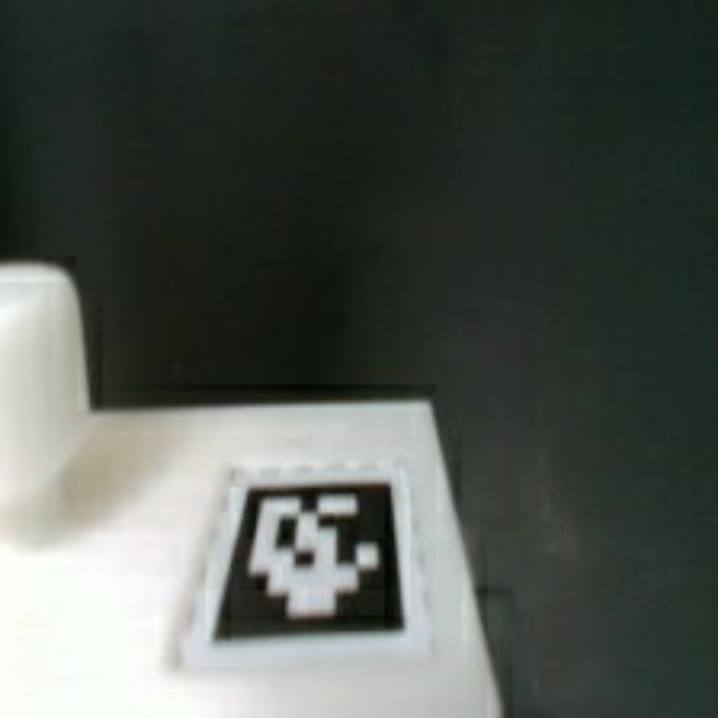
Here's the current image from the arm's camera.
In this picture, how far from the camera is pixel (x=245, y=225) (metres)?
~0.124 metres.

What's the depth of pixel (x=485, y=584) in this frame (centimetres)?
~14.5 centimetres.

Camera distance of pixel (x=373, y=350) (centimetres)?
~13.1 centimetres.

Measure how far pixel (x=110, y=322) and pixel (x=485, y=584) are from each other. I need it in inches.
~4.3 inches.

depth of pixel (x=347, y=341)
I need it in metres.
~0.130 metres.

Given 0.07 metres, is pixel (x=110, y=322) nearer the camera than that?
No.

